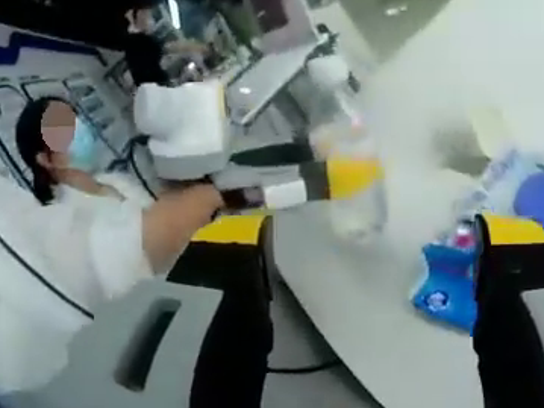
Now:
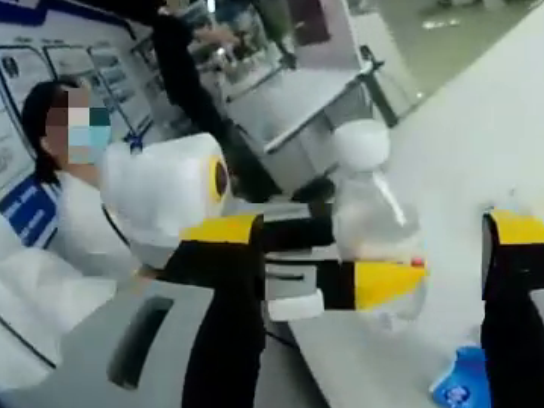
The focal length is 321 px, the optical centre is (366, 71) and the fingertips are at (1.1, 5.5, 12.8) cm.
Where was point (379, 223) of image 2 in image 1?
[343, 130]
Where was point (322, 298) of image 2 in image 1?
[303, 187]
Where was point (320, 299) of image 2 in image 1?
[302, 188]
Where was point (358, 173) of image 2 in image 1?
[322, 91]
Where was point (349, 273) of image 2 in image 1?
[323, 171]
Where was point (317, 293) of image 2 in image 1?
[299, 182]
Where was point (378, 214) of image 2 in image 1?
[341, 124]
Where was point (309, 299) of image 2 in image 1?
[292, 186]
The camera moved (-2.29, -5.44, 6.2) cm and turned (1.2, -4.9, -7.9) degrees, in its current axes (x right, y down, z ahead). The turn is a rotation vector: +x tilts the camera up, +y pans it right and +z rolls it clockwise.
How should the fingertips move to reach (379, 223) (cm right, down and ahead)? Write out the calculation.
Match in image 1: (343, 130)
Lens distortion: too large to triangulate
Depth by eye ≈ 17.1 cm
Right of the camera ≈ 0.7 cm
Down from the camera ≈ 8.8 cm
Offset = (right, down, depth) − fingertips = (0.7, 8.8, 17.1) − (1.1, 5.5, 12.8) = (-0.4, 3.3, 4.3) cm
Between the fingers? no
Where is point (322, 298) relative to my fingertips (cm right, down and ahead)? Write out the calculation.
Match in image 1: (303, 187)
Lens distortion: too large to triangulate
Depth by eye ≈ 14.3 cm
Right of the camera ≈ -2.5 cm
Down from the camera ≈ 12.4 cm
Offset = (right, down, depth) − fingertips = (-2.5, 12.4, 14.3) − (1.1, 5.5, 12.8) = (-3.6, 6.9, 1.5) cm
Between the fingers? no
